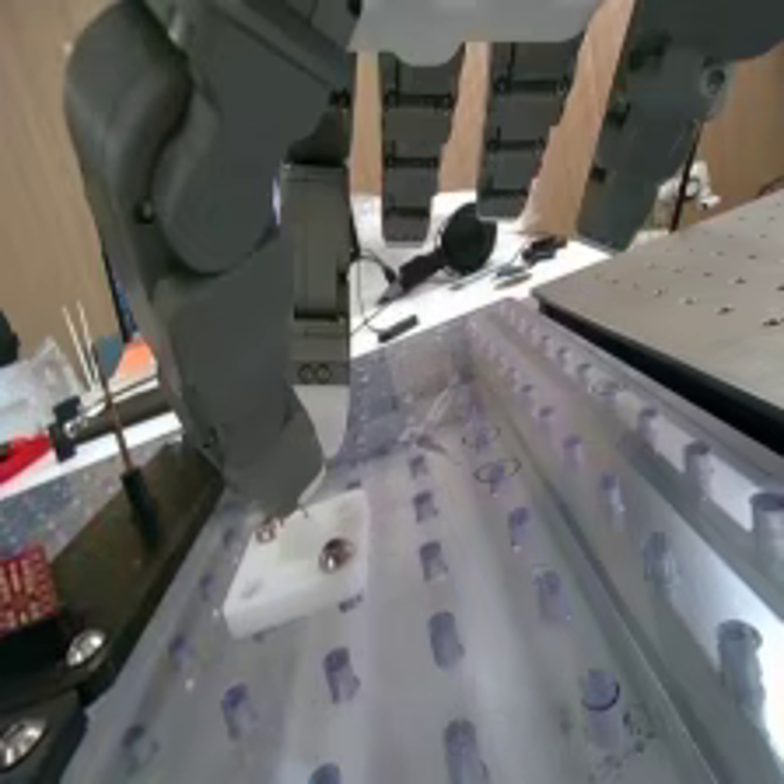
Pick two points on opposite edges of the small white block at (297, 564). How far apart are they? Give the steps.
Real span ≈ 4.0 cm
Edge pixels: (229, 593), (365, 536)
Apparent span = √((365 − 229)² + (593 − 536)²) = 147 px
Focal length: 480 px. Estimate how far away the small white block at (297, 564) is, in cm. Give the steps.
Depth = focal length × real span ÷ apparent span = 480 × 4.0 ÷ 147 = 13.1 cm
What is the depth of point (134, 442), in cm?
72.1
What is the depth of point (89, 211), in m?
2.672
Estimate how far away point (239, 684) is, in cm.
11.3
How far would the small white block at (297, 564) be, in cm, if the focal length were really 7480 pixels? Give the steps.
Depth = focal length × real span ÷ apparent span = 7480 × 4.0 ÷ 147 = 203.5 cm
